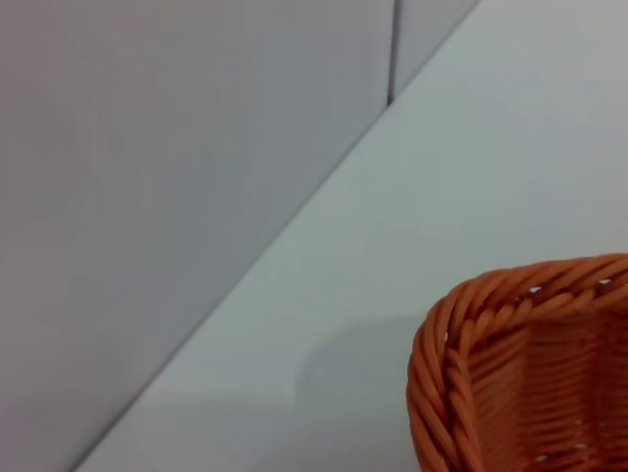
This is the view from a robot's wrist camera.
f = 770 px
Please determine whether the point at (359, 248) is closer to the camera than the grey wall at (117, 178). No.
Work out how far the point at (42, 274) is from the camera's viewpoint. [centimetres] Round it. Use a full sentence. In camera coordinates, the point at (42, 274) has a depth of 20 cm.
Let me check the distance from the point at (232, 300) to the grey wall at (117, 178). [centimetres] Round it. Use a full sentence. The distance from the point at (232, 300) to the grey wall at (117, 178) is 12 cm.
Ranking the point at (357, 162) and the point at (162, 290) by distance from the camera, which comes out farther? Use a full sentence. Out of the point at (357, 162) and the point at (162, 290), the one further from the camera is the point at (357, 162).
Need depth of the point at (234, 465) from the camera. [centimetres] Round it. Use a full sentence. From the lens, the point at (234, 465) is about 28 cm away.
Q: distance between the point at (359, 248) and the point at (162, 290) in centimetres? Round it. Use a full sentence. A straight line from the point at (359, 248) to the point at (162, 290) would be 9 cm long.
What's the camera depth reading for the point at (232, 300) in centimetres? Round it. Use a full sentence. In camera coordinates, the point at (232, 300) has a depth of 31 cm.
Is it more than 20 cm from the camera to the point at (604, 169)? Yes.
